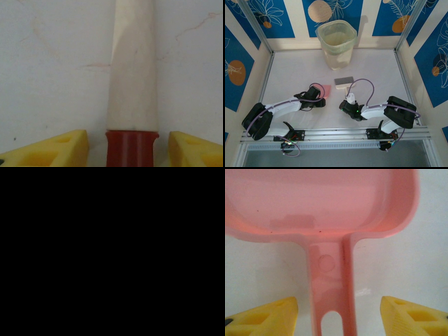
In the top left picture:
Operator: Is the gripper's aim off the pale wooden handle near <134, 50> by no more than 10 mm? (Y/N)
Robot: N
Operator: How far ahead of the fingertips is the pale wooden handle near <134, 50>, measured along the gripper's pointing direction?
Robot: 2.7 cm
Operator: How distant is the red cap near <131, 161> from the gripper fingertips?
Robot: 1.8 cm
